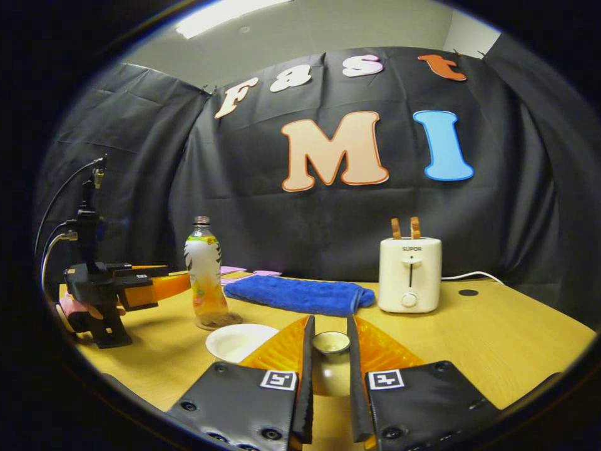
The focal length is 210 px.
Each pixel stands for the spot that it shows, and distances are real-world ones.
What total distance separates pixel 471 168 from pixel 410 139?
24.5cm

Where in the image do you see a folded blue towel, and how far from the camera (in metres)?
(297, 294), 0.455 metres

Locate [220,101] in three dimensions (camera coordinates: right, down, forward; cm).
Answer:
(-62.4, -100.3, 110.1)

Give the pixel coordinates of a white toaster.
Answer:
(410, 274)

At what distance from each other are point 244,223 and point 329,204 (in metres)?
0.43

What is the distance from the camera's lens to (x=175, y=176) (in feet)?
3.57

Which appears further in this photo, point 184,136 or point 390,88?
point 184,136

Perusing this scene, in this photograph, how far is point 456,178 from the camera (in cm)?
49.3

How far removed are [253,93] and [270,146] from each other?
1.817ft

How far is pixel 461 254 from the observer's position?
486 mm

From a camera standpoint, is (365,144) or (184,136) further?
(184,136)

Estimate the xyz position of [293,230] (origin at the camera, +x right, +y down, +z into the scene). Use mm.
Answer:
(-29, 21, 793)

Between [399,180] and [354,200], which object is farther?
[354,200]

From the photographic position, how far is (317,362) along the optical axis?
3.46 inches

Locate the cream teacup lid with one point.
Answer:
[331,343]

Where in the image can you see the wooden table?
[495,339]

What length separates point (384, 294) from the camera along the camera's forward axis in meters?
0.36

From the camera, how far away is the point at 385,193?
0.62 m

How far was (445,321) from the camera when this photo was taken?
259mm

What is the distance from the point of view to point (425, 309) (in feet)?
0.99

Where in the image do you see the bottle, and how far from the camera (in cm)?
(205, 275), 30.4 cm

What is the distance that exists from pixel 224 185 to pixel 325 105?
66.6 centimetres
